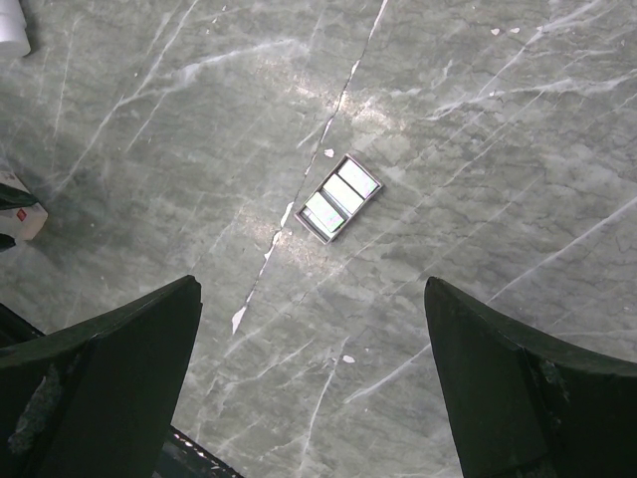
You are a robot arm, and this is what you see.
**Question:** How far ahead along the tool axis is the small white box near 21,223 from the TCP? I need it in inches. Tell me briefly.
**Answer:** 5 inches from the fingertips.

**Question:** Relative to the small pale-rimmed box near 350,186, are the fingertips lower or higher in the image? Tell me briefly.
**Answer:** In the image, the fingertips appear lower than the small pale-rimmed box near 350,186.

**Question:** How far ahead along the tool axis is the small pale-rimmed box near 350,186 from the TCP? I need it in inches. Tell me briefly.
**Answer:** 4 inches from the fingertips.

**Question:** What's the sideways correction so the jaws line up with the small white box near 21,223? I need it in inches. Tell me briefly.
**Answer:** Something like 10 inches left.

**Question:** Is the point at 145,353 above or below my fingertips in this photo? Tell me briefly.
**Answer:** The point at 145,353 appears below the fingertips in the photo.

